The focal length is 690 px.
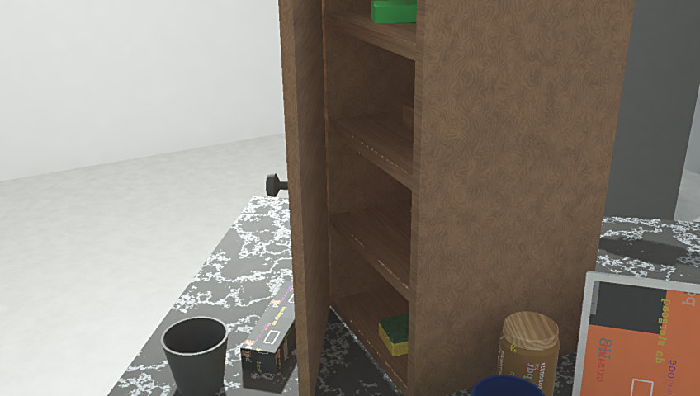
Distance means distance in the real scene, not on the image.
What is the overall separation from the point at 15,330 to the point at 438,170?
2187 millimetres

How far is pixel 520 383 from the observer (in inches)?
31.39

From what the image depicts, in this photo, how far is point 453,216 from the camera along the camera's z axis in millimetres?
807

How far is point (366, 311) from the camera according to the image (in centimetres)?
107.0

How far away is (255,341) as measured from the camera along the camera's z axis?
3.178ft

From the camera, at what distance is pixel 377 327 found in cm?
102.9

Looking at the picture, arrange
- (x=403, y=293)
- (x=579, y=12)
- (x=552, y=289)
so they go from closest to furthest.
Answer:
(x=579, y=12) < (x=403, y=293) < (x=552, y=289)

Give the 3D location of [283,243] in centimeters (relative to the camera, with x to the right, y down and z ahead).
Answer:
(-12.6, 8.7, 131.5)

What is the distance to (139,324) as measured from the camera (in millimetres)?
2492

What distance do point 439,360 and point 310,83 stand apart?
384 millimetres

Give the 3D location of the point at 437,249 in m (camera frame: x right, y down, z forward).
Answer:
(0.102, 0.061, 0.815)

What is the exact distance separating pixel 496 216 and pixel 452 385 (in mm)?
241

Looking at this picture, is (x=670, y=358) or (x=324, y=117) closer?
(x=670, y=358)

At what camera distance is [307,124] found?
0.801 metres

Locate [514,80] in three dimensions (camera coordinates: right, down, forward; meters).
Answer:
(0.183, -0.131, 0.773)

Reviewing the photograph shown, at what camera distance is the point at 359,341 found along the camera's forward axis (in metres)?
1.027

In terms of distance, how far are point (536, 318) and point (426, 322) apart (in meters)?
0.136

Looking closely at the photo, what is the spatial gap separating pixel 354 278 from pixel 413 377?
0.258 metres

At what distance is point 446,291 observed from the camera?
0.846 meters

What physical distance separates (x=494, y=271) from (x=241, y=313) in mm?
431

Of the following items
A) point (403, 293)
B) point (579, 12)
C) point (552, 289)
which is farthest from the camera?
point (552, 289)

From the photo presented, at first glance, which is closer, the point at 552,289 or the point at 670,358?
the point at 670,358

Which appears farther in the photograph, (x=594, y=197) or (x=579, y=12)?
(x=594, y=197)
